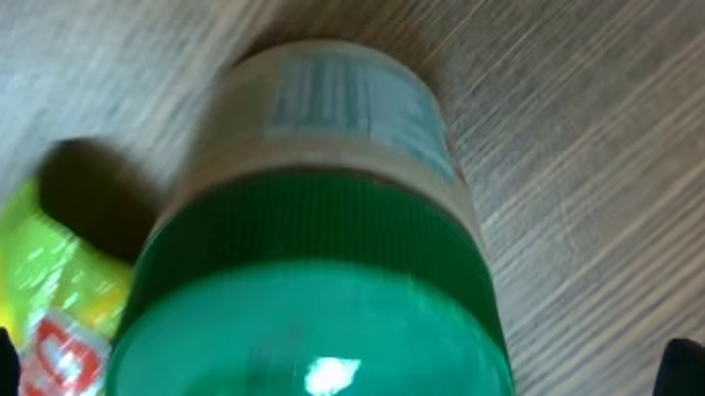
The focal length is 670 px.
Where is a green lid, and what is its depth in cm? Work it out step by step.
Position in the image: (311, 378)
Opposite edges: (121, 332), (499, 332)
Apparent size = 499 - 121 = 378 px
Real size ≈ 5.8 cm
Distance from the camera = focal length × real size / apparent size = 670 × 5.8 / 378 = 10.3 cm
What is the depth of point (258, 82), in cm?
14.6
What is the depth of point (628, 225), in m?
0.192
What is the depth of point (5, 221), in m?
0.179
